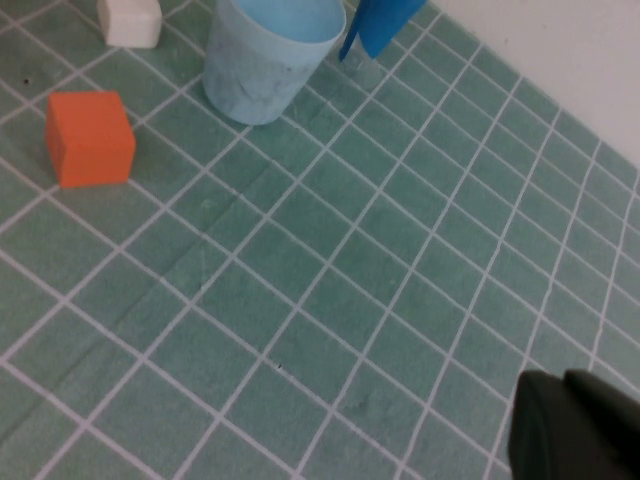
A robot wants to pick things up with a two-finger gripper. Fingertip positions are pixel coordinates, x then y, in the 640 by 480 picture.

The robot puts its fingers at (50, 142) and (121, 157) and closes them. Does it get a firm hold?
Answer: No

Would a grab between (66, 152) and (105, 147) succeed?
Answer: No

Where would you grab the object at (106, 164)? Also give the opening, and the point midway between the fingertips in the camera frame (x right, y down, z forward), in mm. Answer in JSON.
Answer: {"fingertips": [[29, 154], [138, 146]], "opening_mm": 58, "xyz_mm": [-126, -54, 338]}

